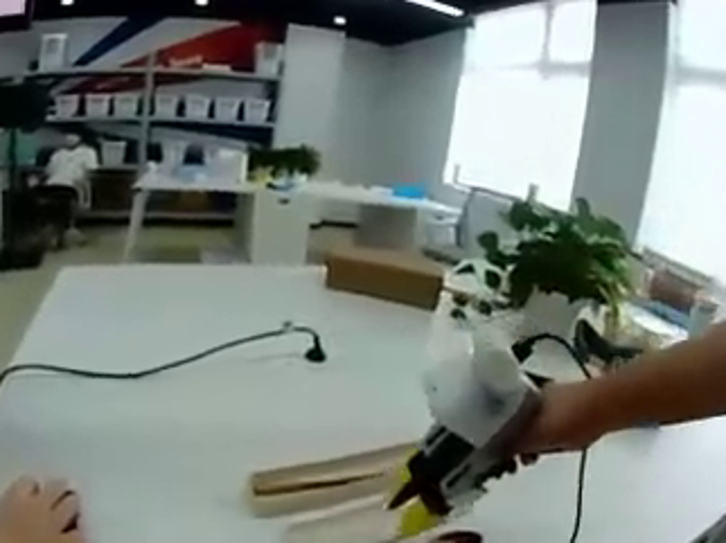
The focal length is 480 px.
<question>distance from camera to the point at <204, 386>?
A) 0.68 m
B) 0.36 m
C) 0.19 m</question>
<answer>A)</answer>
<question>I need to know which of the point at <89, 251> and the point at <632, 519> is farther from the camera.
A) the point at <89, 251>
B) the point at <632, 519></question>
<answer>A)</answer>
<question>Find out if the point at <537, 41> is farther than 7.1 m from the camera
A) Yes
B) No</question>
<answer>B)</answer>
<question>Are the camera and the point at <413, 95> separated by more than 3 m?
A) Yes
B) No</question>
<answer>A)</answer>
